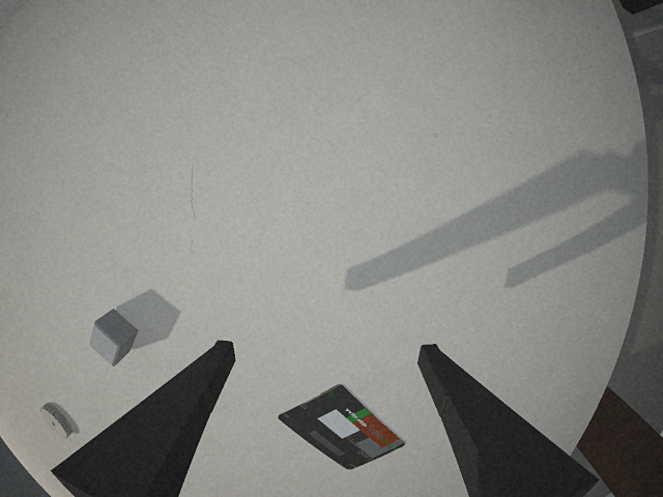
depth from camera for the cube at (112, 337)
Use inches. Approx. 5.3in
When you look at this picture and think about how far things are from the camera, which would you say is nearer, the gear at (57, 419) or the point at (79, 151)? The point at (79, 151)
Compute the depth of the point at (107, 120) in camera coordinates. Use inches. Approx. 5.0in
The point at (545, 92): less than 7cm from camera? No
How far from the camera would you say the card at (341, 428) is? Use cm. Approx. 17.3cm
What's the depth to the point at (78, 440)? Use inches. Approx. 7.8in
